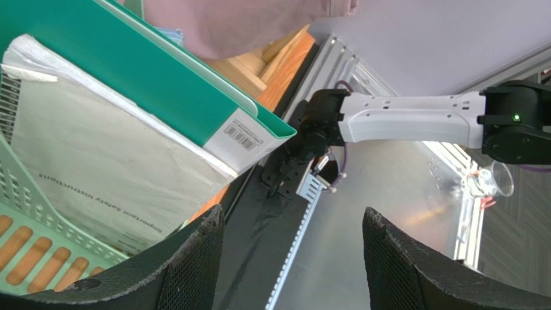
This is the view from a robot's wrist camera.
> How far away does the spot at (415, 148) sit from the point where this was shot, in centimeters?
88.3 cm.
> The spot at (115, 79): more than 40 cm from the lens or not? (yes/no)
No.
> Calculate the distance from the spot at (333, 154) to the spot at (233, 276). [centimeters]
30.7 cm.
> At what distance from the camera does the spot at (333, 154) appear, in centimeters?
72.9 cm.
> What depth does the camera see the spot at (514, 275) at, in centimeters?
231.4 cm.
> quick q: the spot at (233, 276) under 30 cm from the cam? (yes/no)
No.
